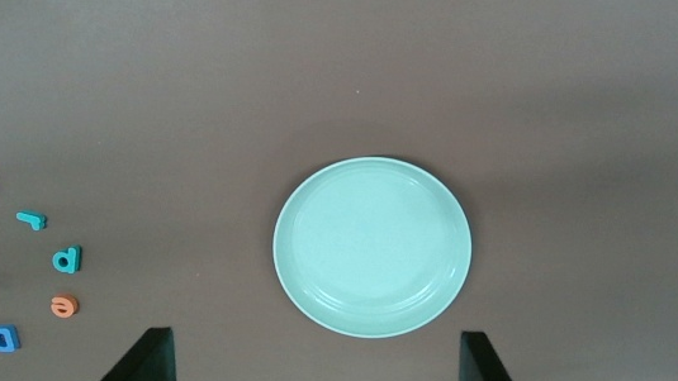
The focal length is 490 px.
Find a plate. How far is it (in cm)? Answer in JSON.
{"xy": [371, 243], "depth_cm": 50.9}
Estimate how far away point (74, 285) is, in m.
0.539
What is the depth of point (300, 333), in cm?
54.6
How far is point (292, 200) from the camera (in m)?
0.477
